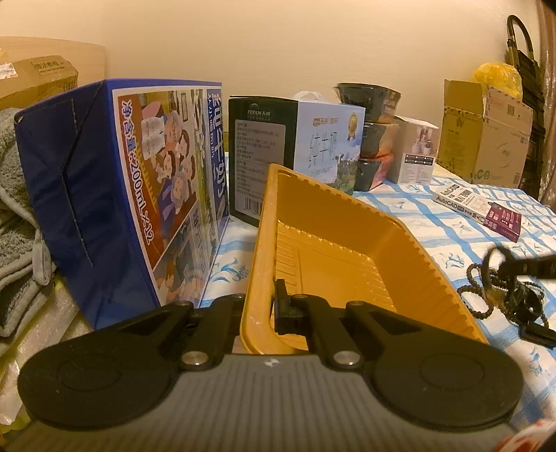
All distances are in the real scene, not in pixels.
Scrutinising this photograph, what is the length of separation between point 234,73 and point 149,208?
3.642ft

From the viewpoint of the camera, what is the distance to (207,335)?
6.9 centimetres

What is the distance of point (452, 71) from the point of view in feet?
3.313

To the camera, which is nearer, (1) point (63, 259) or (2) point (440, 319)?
(1) point (63, 259)

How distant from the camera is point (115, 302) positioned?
0.159 metres

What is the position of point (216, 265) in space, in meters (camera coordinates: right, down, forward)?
(-0.069, 0.058, 0.321)

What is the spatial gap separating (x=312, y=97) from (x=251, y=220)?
24.3 cm

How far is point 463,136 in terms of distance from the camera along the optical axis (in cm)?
78.1

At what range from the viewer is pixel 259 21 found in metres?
0.918

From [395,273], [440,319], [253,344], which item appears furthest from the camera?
[395,273]

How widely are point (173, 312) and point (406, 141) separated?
0.698m

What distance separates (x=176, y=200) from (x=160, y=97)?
81mm

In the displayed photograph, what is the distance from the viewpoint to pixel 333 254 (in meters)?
0.311

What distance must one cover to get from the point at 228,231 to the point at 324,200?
15.9 cm

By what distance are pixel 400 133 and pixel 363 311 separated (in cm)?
66.9

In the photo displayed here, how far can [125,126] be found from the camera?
11.4cm

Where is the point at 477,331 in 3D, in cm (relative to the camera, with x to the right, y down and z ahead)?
(17.5, 9.4, 15.1)

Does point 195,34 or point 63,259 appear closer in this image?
point 63,259

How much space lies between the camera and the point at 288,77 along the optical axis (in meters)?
1.062

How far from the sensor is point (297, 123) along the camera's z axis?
0.307m

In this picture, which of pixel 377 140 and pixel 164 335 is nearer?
pixel 164 335

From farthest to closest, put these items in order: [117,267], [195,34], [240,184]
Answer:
[195,34]
[240,184]
[117,267]

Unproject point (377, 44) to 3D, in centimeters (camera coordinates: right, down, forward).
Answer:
(52.2, -86.1, 97.4)
